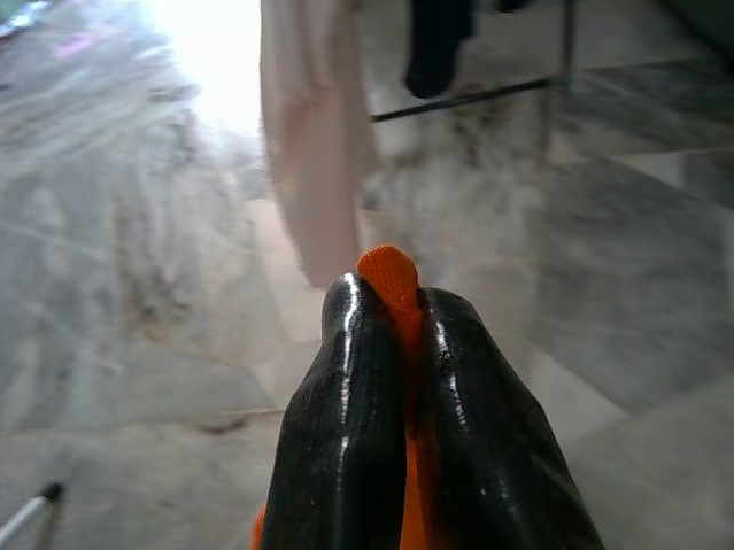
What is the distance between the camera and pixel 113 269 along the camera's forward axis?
1036 millimetres

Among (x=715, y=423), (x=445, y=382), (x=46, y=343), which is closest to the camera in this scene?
(x=445, y=382)

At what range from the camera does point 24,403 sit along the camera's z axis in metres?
0.893

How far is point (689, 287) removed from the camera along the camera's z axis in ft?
2.679

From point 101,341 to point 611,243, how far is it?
1014mm

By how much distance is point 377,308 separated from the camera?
7.7 cm

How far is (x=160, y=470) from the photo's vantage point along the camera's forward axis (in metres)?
0.808

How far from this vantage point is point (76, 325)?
969mm

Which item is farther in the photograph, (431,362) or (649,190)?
(649,190)

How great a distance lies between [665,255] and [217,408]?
0.859m

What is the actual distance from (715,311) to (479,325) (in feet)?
3.051

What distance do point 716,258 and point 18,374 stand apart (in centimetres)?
134.5

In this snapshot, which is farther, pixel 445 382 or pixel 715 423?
pixel 715 423

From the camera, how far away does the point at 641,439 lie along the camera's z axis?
74.3 cm

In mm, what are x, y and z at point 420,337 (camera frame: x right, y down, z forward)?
(9, 10, 75)

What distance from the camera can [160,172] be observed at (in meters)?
1.191

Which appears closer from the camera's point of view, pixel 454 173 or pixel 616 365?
pixel 616 365

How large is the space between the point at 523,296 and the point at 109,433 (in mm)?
788

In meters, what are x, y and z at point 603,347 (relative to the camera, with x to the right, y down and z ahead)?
(0.404, 0.124, 0.791)

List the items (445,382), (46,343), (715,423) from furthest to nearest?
1. (46,343)
2. (715,423)
3. (445,382)

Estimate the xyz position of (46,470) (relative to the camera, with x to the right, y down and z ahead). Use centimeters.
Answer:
(-56.9, 34.7, 82.8)

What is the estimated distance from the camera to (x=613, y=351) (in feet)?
2.585

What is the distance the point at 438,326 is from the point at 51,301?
1.177 meters
